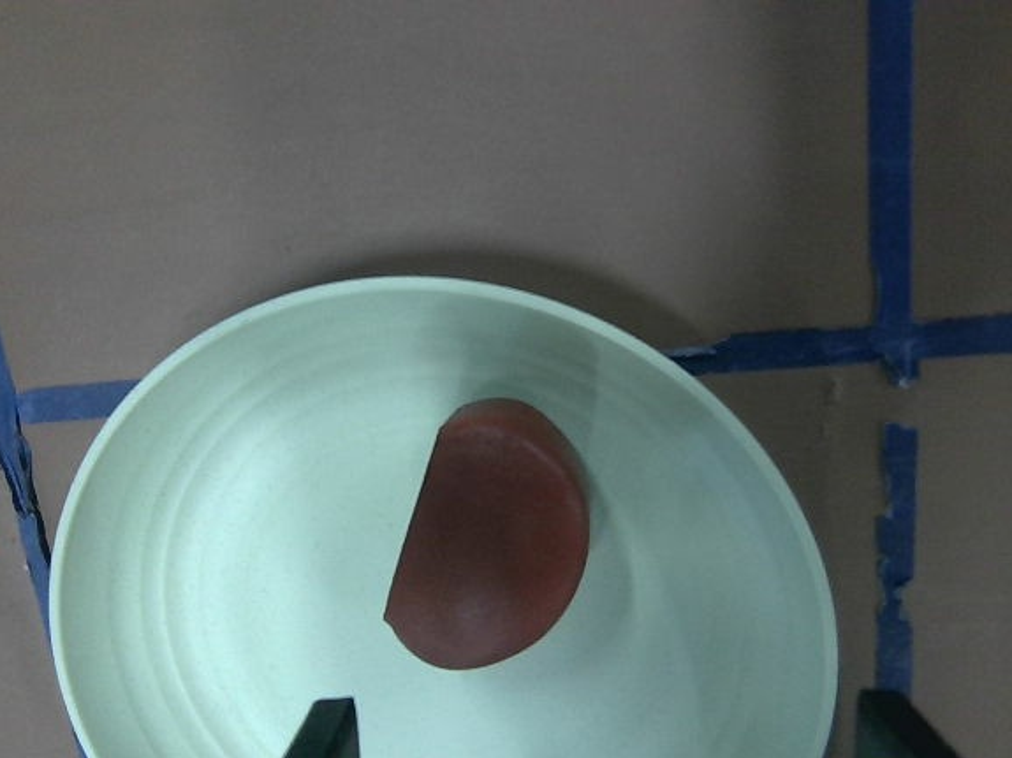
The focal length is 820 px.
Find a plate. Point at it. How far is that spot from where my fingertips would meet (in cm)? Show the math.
Where the fingertips would meet: at (601, 717), depth: about 16.0 cm
Plate: at (242, 500), depth: about 22.1 cm
Ahead = object depth - fingertip depth = 22.1 - 16.0 = 6.1 cm
Right of the fingertips: about -9.2 cm
Down from the fingertips: about -3.7 cm
Distance = sqrt(ahead^2 + right^2 + down^2) = sqrt(6.1^2 + (-9.2)^2 + (-3.7)^2) = 11.6 cm
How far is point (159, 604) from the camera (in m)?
0.224
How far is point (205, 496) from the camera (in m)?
0.219
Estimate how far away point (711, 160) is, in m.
0.195
